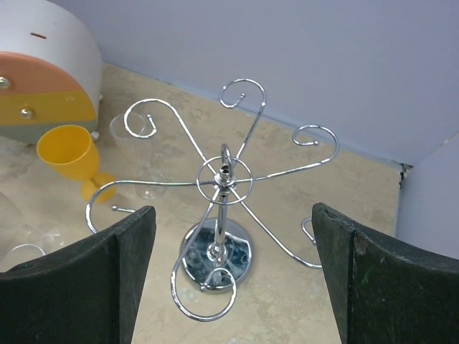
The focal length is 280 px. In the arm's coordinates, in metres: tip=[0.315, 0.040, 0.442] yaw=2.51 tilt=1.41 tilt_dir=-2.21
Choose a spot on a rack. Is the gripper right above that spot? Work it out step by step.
Rack: pixel (216, 258)
Going straight down, the gripper lands at: (217, 298)
Gap right in the picture ≈ -0.004 m
Gap up in the picture ≈ 0.069 m
Picture right, in the arm's axes = (cos(yaw), sin(yaw)) = (cos(2.51), sin(2.51)) = (-0.807, 0.590)
Picture up, in the arm's axes = (-sin(yaw), cos(yaw)) = (-0.590, -0.807)
Move = gap right × picture right + gap up × picture up = -0.004 × (-0.807, 0.590) + 0.069 × (-0.590, -0.807) = (-0.037, -0.058) m
New position = tip + move = (0.315, 0.040) + (-0.037, -0.058) = (0.278, -0.018) m
Distance to move = √((-0.037)² + (-0.058)²) = 0.069 m
Lined up (within 0.02 m)? 0.069 ≥ 0.02, so no
